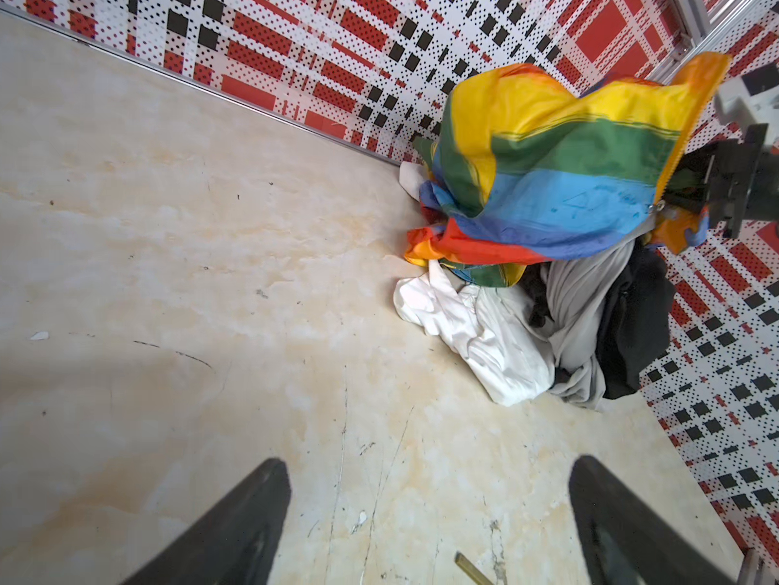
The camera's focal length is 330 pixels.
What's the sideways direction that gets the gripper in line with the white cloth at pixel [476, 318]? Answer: right
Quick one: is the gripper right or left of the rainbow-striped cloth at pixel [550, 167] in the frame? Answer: left
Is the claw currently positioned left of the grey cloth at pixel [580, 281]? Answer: yes
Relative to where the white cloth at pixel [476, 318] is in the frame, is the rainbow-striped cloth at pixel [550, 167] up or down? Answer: up
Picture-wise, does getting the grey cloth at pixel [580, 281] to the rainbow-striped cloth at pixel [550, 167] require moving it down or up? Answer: up
